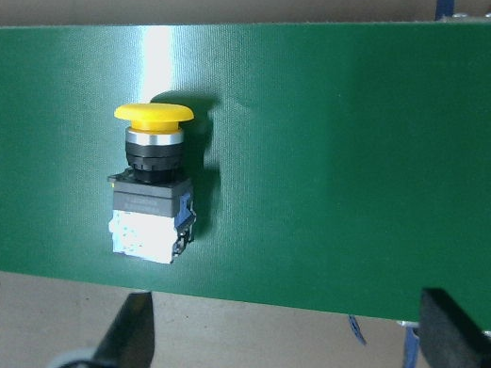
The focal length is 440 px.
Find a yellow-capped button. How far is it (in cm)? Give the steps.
Location: (154, 118)
Endpoints: (115, 115), (189, 119)
Size in pixels = √((189 - 115)² + (119 - 115)²) = 74 px
Actual size ≈ 3.7 cm
Distance from the camera = focal length × actual size / size in pixels = 440 × 3.7 / 74 = 22.0 cm
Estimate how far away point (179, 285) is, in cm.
24.8
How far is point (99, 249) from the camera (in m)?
0.26
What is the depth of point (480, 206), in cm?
21.1
